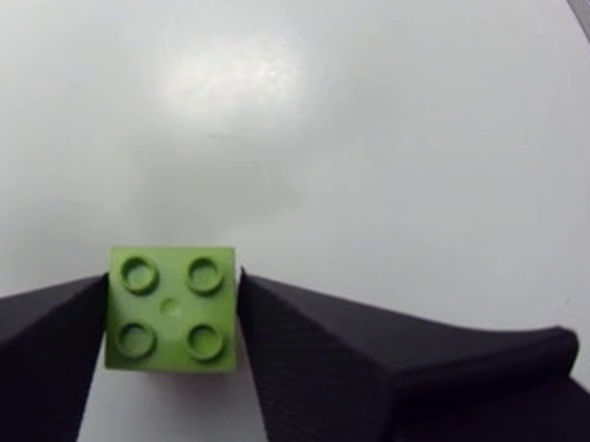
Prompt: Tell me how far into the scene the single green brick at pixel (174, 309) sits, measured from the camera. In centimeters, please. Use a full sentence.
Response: The estimated depth of the single green brick at pixel (174, 309) from the camera is 10.0 cm.

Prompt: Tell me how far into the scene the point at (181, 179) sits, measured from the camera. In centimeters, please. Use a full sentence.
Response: The estimated depth of the point at (181, 179) from the camera is 15.6 cm.

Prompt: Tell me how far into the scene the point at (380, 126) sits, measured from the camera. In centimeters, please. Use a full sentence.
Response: The estimated depth of the point at (380, 126) from the camera is 16.0 cm.

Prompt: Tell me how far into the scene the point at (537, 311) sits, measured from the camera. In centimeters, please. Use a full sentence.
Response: The estimated depth of the point at (537, 311) from the camera is 13.8 cm.

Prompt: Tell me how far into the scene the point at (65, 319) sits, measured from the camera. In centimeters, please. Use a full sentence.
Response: The estimated depth of the point at (65, 319) from the camera is 6.8 cm.

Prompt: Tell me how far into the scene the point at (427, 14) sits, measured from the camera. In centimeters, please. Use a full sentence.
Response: The estimated depth of the point at (427, 14) from the camera is 17.6 cm.

